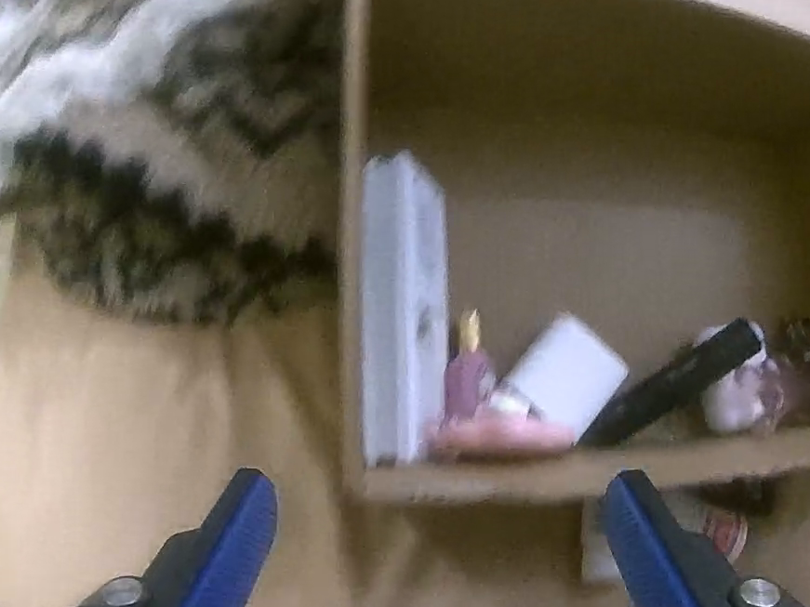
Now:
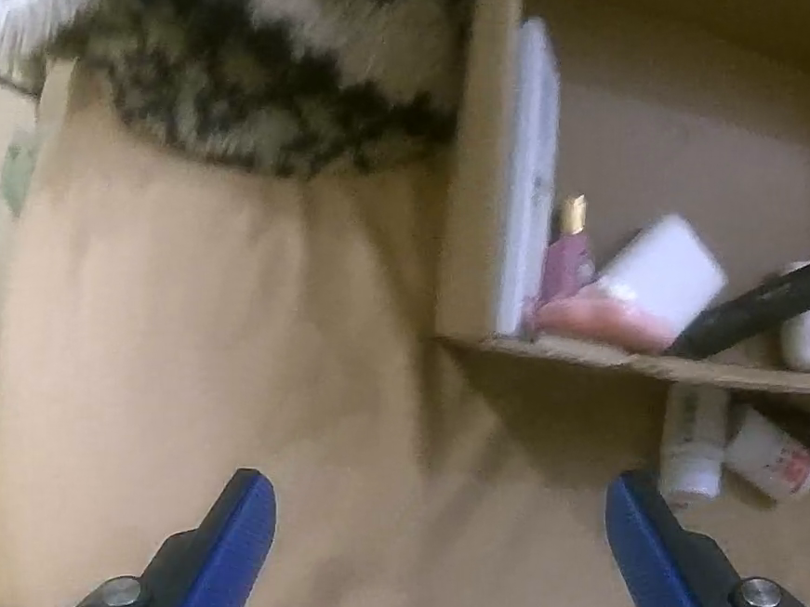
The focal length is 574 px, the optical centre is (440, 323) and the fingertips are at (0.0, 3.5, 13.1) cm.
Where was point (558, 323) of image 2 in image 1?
[454, 446]
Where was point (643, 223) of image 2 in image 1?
[539, 327]
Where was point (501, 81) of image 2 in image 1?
[362, 229]
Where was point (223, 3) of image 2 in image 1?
[120, 180]
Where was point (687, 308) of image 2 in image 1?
[590, 404]
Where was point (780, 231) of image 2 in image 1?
[693, 300]
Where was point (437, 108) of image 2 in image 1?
[328, 251]
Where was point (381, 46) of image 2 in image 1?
[268, 199]
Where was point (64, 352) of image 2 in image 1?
[32, 507]
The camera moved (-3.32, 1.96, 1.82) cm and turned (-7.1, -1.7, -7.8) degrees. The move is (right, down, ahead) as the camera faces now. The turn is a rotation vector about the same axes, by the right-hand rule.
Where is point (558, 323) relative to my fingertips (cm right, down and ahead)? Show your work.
Same point in image 1: (454, 446)
Lens distortion: small
With the camera's turn undone = (454, 446) rotated by (7.1, 1.7, 7.8) degrees = (459, 375)
Disparity in x = 459 − 558 = -99 px
Pixels from centre = 459 − 440 = 19 px
Depth = (focal length × move right − pixels from centre × move ahead) ÷ disparity = (574 × (-3.32) − 19 × 1.82) ÷ (-99) = (-1905.68 − 34.58) ÷ (-99) = -1940.26 ÷ (-99) = 19.6 cm
Right of the camera = (x − centre x) × depth ÷ focal length = (558 − 440) × 19.6 ÷ 574 = 4.0 cm
Down from the camera = (y − centre y) × depth ÷ focal length = (323 − 323) × 19.6 ÷ 574 = 0.0 cm
Offset = (right, down, depth) − fingertips = (4.0, 0.0, 19.6) − (0.0, 3.5, 13.1) = (4.0, -3.5, 6.5) cm
Would closing now pinch that exact spot? no
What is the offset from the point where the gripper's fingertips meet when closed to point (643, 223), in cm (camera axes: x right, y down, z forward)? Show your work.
Same point in image 1: (539, 327)
Lens distortion: too large to triangulate
Depth ≈ 24.1 cm
Right of the camera ≈ 9.0 cm
Down from the camera ≈ -4.5 cm
Offset = (right, down, depth) − fingertips = (9.0, -4.5, 24.1) − (0.0, 3.5, 13.1) = (9.0, -8.0, 11.0) cm
Would closing now pinch that exact spot? no
